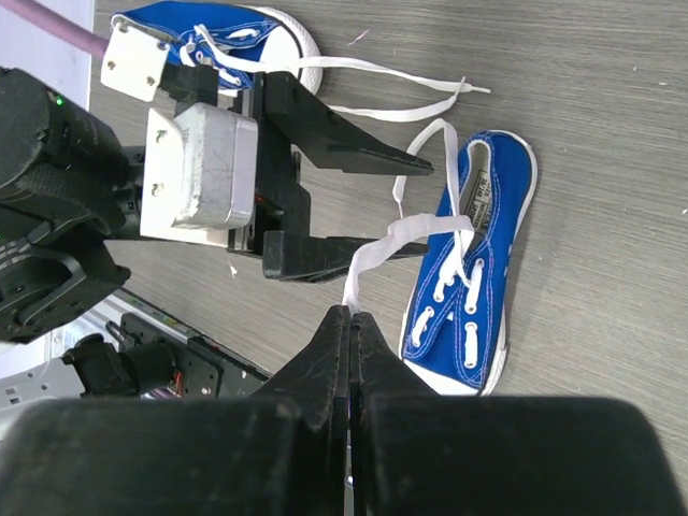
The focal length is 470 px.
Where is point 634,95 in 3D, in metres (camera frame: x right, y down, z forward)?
(0.210, -0.117, 0.325)

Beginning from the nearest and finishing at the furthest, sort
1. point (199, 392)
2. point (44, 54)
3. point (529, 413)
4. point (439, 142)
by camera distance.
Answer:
point (529, 413)
point (439, 142)
point (199, 392)
point (44, 54)

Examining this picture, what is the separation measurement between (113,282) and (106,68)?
0.512ft

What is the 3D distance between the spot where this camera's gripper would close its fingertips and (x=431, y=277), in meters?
0.240

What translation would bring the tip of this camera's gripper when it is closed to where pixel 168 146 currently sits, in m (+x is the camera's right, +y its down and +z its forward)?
(-0.066, -0.058, 0.021)

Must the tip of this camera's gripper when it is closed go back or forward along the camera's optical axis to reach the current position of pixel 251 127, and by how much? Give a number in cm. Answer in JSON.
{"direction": "forward", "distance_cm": 3.1}

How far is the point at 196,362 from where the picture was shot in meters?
0.600

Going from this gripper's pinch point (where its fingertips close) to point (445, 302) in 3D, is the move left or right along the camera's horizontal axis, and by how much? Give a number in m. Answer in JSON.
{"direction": "right", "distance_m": 0.080}

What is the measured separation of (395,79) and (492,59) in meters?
0.089

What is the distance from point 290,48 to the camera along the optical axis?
0.430 metres

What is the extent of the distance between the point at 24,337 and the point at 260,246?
0.532 ft

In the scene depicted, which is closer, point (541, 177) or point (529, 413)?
point (529, 413)

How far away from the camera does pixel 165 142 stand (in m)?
0.172

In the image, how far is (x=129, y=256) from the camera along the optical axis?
0.668 m

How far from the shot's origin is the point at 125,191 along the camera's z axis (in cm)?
25.0

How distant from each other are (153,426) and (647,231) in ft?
1.252

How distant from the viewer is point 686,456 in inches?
13.20

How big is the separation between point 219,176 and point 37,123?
87 mm

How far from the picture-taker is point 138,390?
573mm

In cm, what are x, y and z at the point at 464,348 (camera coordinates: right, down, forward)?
(9.6, 7.2, 36.3)

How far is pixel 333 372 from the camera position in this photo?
0.088m

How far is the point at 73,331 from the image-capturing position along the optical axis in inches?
29.85

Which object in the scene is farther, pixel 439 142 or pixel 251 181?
pixel 439 142

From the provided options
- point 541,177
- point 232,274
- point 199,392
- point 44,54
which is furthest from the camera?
point 44,54

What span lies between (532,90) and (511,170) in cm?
8.4

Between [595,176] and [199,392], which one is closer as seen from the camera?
[595,176]

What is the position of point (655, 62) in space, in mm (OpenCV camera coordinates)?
(219, -137, 316)
